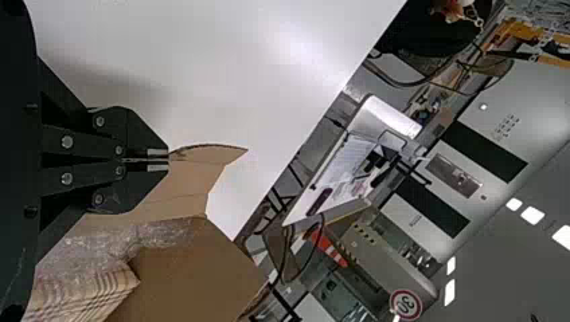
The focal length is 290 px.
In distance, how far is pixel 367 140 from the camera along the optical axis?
45.17 inches

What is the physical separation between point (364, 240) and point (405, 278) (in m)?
1.275

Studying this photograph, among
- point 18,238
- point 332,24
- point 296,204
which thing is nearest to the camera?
point 18,238

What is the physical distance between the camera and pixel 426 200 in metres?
8.812

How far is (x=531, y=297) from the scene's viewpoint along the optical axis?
3574 mm

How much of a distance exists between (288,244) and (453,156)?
8.288 metres

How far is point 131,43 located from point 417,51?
3.368 feet

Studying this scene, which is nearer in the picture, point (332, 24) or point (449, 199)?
point (332, 24)

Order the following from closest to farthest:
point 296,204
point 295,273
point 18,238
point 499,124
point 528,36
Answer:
1. point 18,238
2. point 296,204
3. point 295,273
4. point 528,36
5. point 499,124

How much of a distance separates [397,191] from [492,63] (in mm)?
6405

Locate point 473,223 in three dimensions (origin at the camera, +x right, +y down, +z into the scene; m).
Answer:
(5.289, 1.790, 8.100)

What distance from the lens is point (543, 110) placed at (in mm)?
7284

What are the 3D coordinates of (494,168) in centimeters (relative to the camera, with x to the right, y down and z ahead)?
(571.2, 23.4, 789.7)

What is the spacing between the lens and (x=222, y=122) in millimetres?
361

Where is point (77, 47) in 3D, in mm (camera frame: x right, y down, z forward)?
(-148, -80, 205)

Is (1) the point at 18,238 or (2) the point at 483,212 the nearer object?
(1) the point at 18,238

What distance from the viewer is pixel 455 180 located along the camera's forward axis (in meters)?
8.429

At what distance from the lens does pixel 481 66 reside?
3471mm

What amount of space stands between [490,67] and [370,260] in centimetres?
554.3

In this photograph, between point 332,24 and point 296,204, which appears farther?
point 296,204

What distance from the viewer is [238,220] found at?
55.9cm

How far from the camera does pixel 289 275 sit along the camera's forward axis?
2.006 metres

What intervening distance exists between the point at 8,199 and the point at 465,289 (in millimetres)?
6891
